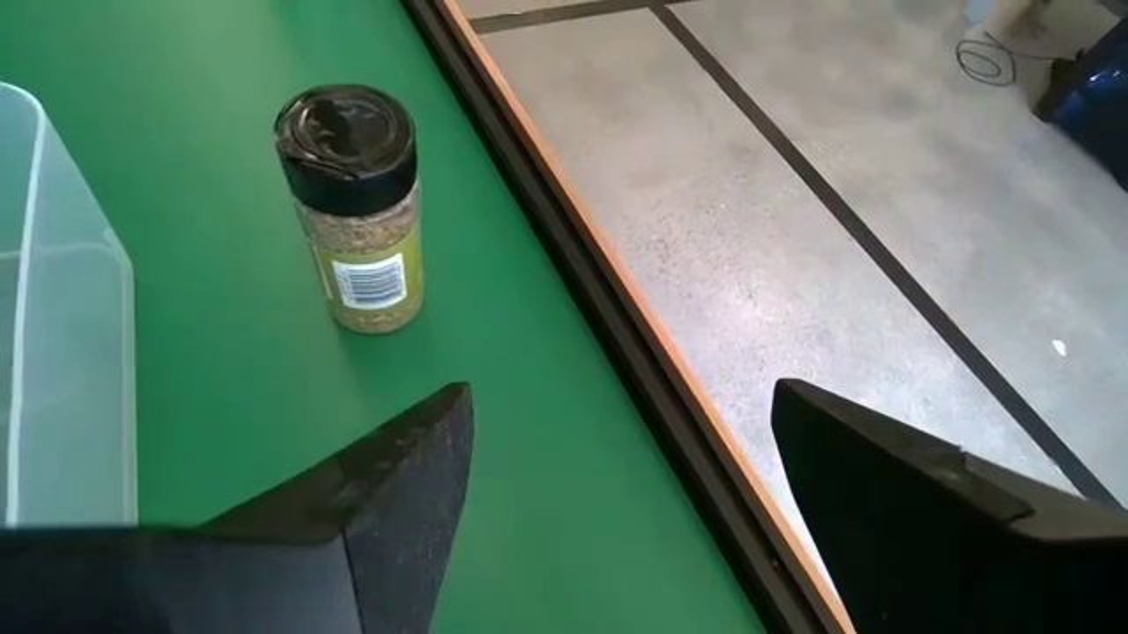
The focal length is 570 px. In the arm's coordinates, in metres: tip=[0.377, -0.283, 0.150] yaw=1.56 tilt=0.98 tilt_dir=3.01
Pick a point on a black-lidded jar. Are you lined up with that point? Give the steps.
Black-lidded jar: pixel (349, 210)
Where the gripper would land, going straight down: (519, 567)
Offset right in the picture ≈ -0.074 m
Offset up in the picture ≈ 0.090 m
Picture right, in the arm's axes = (cos(yaw), sin(yaw)) = (cos(1.56), sin(1.56)) = (0.011, 1.000)
Picture up, in the arm's axes = (-sin(yaw), cos(yaw)) = (-1.000, 0.011)
Move = offset right * picture right + offset up * picture up = -0.074 * (0.011, 1.000) + 0.090 * (-1.000, 0.011) = (-0.091, -0.073) m
New position = tip + move = (0.377, -0.283) + (-0.091, -0.073) = (0.286, -0.356) m
Length of the move = sqrt((-0.091)^2 + (-0.073)^2) = 0.117 m
Lined up (within 0.02 m)? 0.117 >= 0.02, so no
